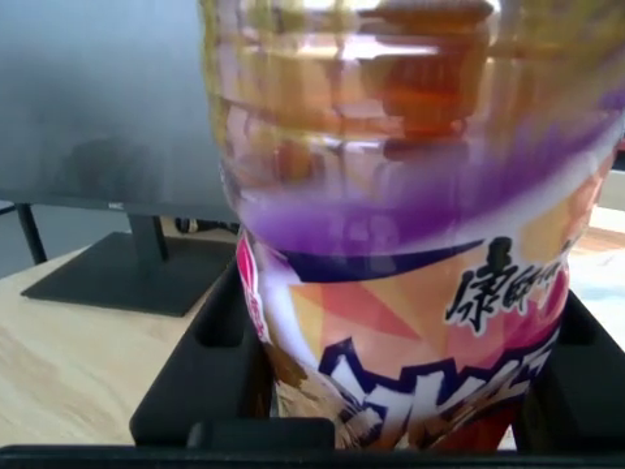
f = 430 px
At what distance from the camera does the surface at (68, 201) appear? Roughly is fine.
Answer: 60 cm
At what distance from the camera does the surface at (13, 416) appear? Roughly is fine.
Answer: 42 cm
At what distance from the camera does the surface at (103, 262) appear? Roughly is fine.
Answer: 65 cm
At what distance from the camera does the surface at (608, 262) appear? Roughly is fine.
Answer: 31 cm
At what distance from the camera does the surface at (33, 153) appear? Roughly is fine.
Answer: 61 cm
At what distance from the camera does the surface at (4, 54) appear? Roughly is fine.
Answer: 59 cm
